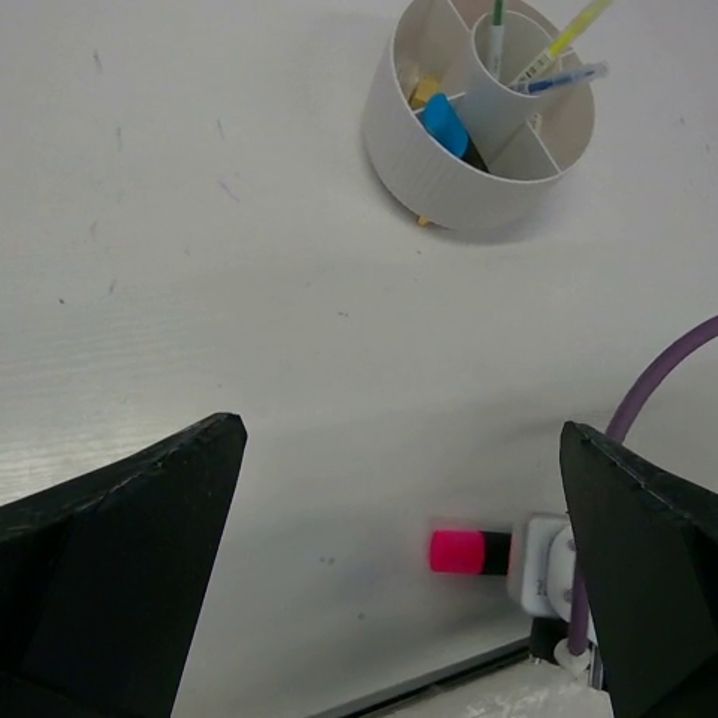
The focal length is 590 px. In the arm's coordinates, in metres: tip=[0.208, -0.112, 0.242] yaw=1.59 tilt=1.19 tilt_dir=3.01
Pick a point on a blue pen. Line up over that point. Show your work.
Blue pen: pixel (587, 74)
Spot straight below the gripper: (274, 488)
Offset right in the picture ~ 0.129 m
Offset up in the picture ~ 0.217 m
Picture right, in the arm's axes = (cos(yaw), sin(yaw)) = (cos(1.59), sin(1.59)) = (-0.019, 1.000)
Picture up, in the arm's axes = (-sin(yaw), cos(yaw)) = (-1.000, -0.019)
Move = offset right * picture right + offset up * picture up = 0.129 * (-0.019, 1.000) + 0.217 * (-1.000, -0.019) = (-0.219, 0.125) m
Goal = tip + move = (0.208, -0.112) + (-0.219, 0.125) = (-0.011, 0.013) m
Distance to move = sqrt((-0.219)**2 + 0.125**2) = 0.252 m
Already lined up (within 0.02 m)? 0.252 >= 0.02, so no
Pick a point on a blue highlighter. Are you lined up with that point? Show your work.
Blue highlighter: pixel (440, 118)
Spot straight below the gripper: (274, 488)
Offset right in the picture ~ 0.065 m
Offset up in the picture ~ 0.208 m
Picture right, in the arm's axes = (cos(yaw), sin(yaw)) = (cos(1.59), sin(1.59)) = (-0.019, 1.000)
Picture up, in the arm's axes = (-sin(yaw), cos(yaw)) = (-1.000, -0.019)
Move = offset right * picture right + offset up * picture up = 0.065 * (-0.019, 1.000) + 0.208 * (-1.000, -0.019) = (-0.209, 0.061) m
Goal = tip + move = (0.208, -0.112) + (-0.209, 0.061) = (-0.001, -0.051) m
Distance to move = sqrt((-0.209)**2 + 0.061**2) = 0.218 m
Lined up (within 0.02 m)? 0.218 >= 0.02, so no
